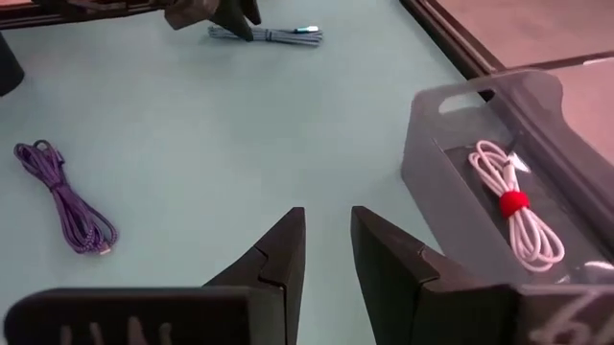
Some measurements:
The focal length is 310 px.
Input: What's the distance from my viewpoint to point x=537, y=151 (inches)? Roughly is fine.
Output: I'd say 12 in.
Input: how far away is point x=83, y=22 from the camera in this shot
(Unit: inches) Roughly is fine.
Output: It's 19 in away.
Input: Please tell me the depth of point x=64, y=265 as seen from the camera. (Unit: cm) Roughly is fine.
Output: Close to 26 cm.
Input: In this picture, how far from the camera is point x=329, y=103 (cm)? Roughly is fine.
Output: The camera is 37 cm from point x=329, y=103.
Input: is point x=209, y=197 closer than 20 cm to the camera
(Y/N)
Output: N
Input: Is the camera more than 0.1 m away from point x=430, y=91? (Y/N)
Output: Y
